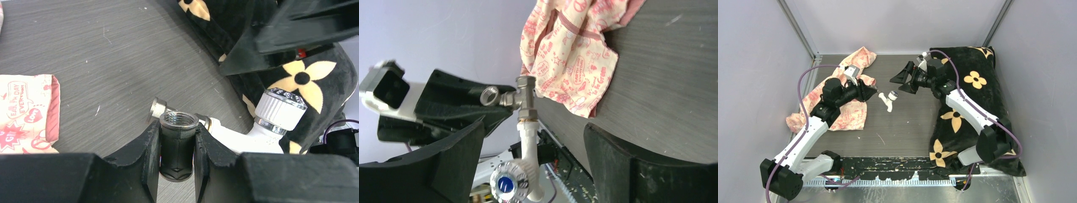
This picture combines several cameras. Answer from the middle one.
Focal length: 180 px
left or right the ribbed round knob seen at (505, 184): Left.
